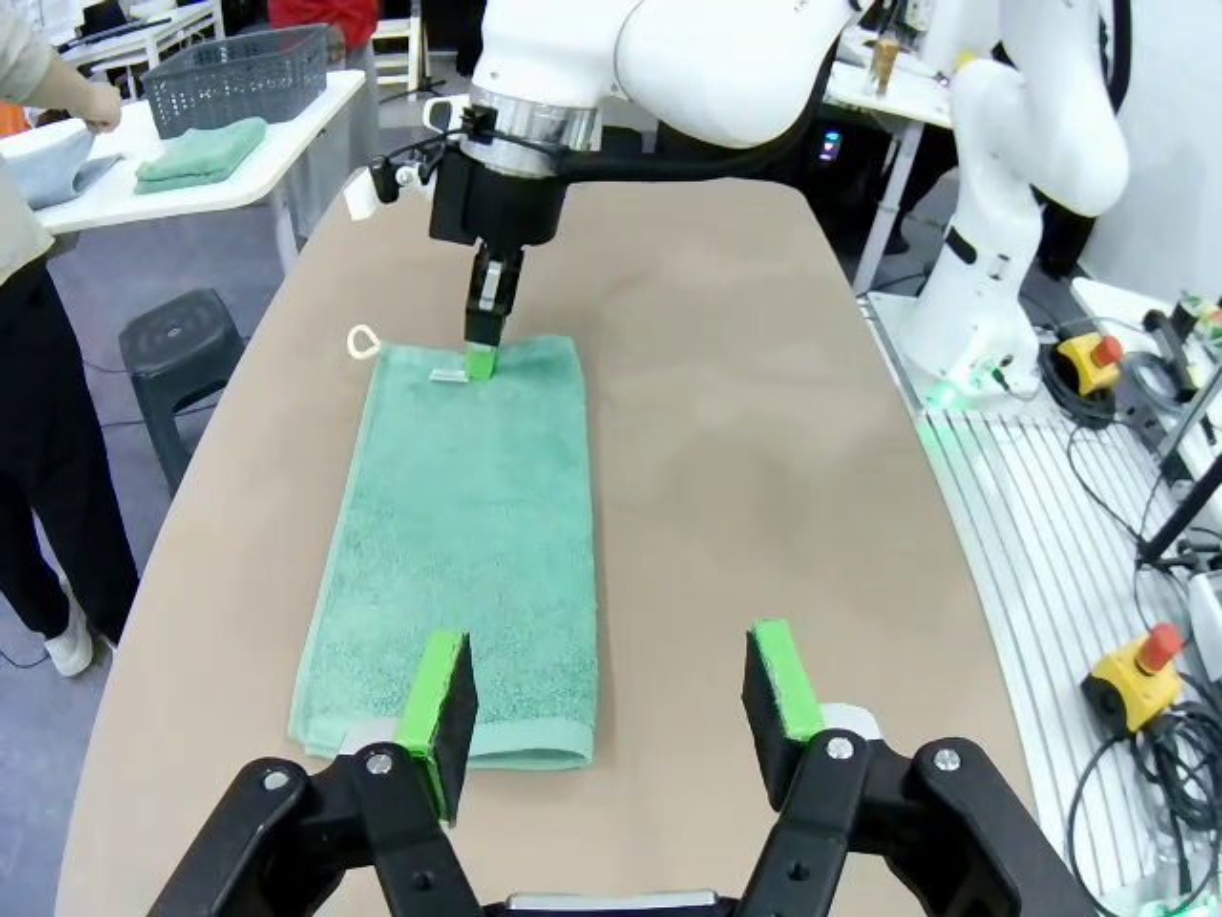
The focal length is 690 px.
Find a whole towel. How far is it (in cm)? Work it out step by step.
Pixel: (468, 516)
Opposite edges: (329, 553), (594, 553)
Size in the image = 594 - 329 = 265 px
Physical size ~ 17.8 cm
Depth = focal length * physical size / size in the image = 690 * 17.8 / 265 = 46.3 cm
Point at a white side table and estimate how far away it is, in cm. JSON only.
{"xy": [226, 193], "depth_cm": 79.8}
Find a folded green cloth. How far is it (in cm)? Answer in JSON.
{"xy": [201, 151], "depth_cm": 80.3}
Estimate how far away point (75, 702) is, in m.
1.138
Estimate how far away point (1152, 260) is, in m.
2.163
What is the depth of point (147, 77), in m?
0.881
